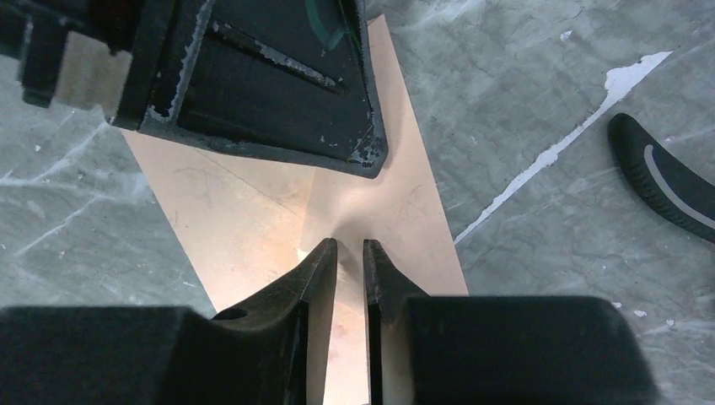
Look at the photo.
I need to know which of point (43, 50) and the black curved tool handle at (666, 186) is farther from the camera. black curved tool handle at (666, 186)
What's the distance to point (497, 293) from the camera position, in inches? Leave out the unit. 6.1
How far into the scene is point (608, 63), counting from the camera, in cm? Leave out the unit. 12.4
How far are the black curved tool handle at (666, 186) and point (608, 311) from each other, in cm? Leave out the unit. 12.2
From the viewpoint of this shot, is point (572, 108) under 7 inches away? Yep
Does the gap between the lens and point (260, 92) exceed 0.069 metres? Yep
